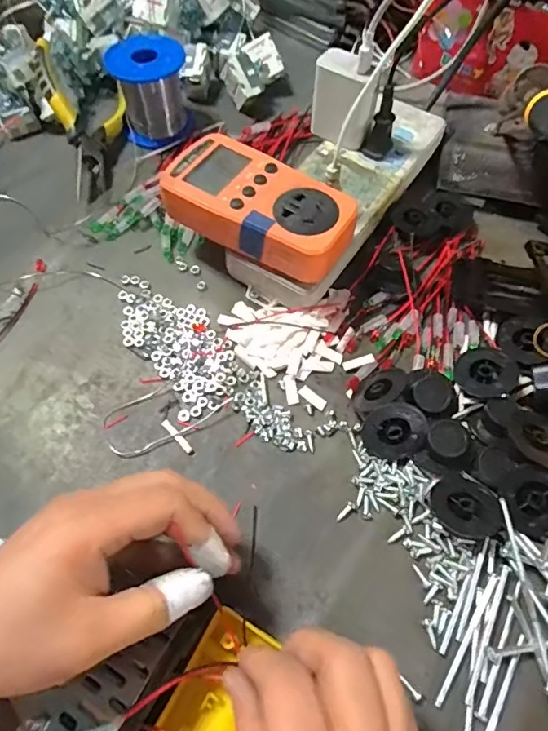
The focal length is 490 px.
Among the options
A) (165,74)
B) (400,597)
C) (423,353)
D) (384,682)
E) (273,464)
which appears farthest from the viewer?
(165,74)

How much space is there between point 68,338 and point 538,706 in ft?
1.16

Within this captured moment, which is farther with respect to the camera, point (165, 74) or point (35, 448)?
point (165, 74)

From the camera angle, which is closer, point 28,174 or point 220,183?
point 220,183

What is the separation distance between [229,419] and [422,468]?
0.12m

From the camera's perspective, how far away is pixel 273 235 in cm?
31.2

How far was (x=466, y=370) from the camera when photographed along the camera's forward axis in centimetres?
32.7

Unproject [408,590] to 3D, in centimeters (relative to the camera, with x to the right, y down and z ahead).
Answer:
(7.4, 12.3, 26.8)

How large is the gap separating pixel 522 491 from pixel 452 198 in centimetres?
25.4

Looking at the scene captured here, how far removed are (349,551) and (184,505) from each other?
0.11 m

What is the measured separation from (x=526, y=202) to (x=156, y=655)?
424 millimetres

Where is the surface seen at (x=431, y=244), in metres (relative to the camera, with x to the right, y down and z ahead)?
(0.126, -0.096, 0.389)

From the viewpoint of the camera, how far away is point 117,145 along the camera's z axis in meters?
0.46

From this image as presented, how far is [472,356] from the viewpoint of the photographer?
1.088 feet

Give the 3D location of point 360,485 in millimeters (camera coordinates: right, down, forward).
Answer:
(52, 72, 294)

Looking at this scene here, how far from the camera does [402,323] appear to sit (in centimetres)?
34.9

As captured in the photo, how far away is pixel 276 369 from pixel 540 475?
0.17 meters

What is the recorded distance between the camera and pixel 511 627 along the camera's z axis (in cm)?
26.0

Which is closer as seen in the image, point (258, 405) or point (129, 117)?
point (258, 405)

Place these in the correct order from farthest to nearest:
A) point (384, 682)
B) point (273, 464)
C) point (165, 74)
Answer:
point (165, 74) > point (273, 464) > point (384, 682)

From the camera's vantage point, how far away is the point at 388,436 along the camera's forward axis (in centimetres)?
29.4

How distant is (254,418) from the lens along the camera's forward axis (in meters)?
0.31

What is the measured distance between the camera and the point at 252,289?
0.36 metres
